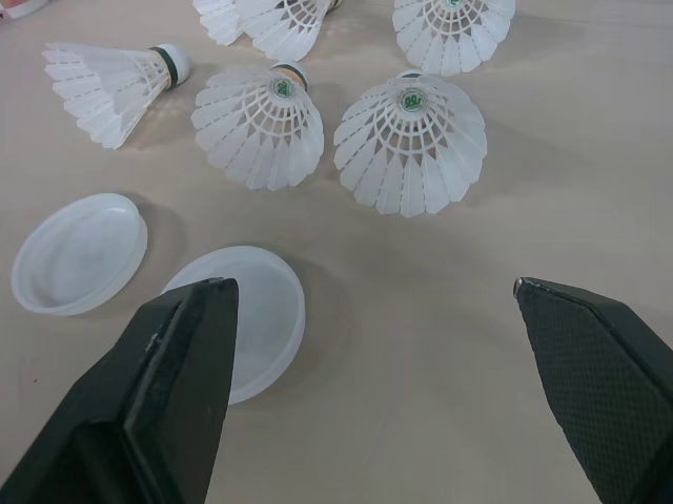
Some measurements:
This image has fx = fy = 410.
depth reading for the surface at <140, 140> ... 0.23 m
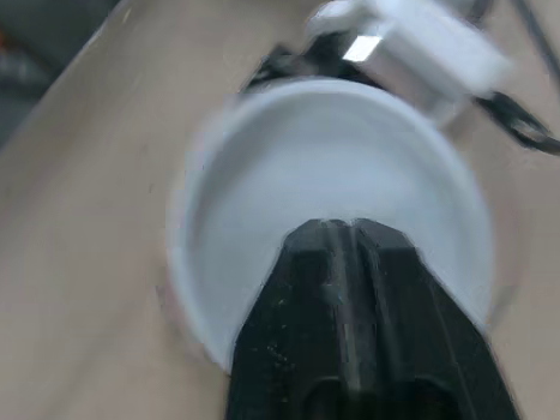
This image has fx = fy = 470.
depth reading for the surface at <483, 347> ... 0.06 m
